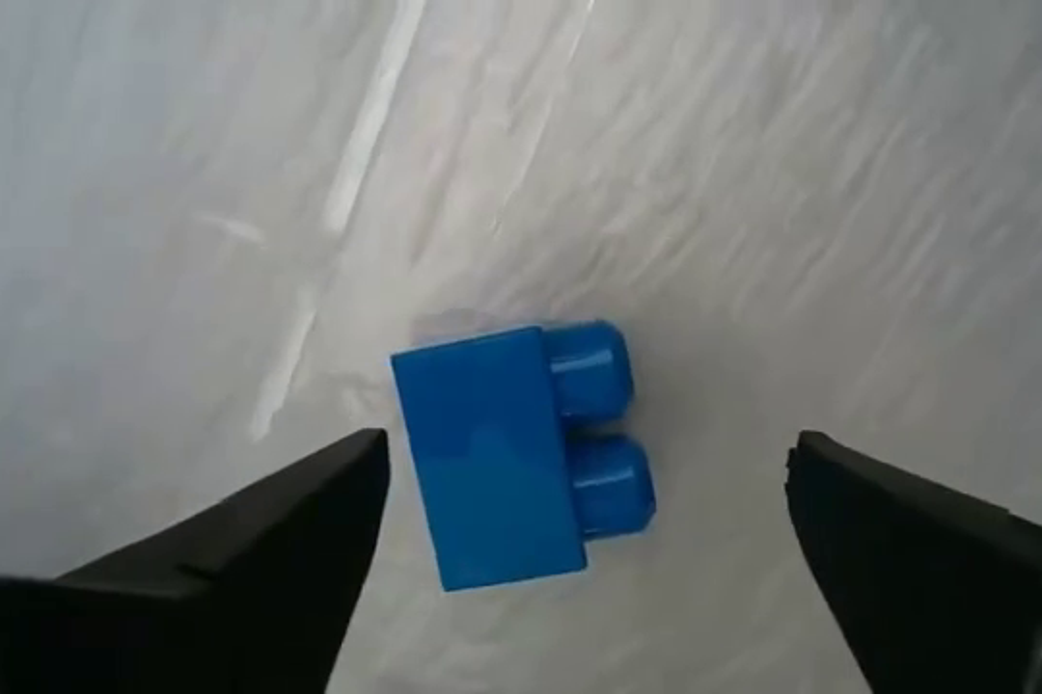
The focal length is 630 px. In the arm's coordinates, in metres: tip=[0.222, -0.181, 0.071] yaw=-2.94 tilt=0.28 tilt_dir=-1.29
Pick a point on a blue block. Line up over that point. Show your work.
Blue block: at (535, 484)
Going straight down, the gripper lands at: (555, 418)
Error right in the image ≈ -0.004 m
Error up in the image ≈ -0.016 m
Image right, in the arm's axes = (cos(yaw), sin(yaw)) = (cos(-2.94), sin(-2.94)) = (-0.980, -0.200)
Image up, in the arm's axes = (-sin(yaw), cos(yaw)) = (0.200, -0.980)
Move = error right × image right + error up × image up = -0.004 × (-0.980, -0.200) + (-0.016) × (0.200, -0.980) = (0.001, 0.016) m
Target = tip + move = (0.222, -0.181) + (0.001, 0.016) = (0.223, -0.165) m
Distance to move = √(0.001² + 0.016²) = 0.016 m
Already lined up (within 0.02 m)? 0.016 < 0.02, so yes
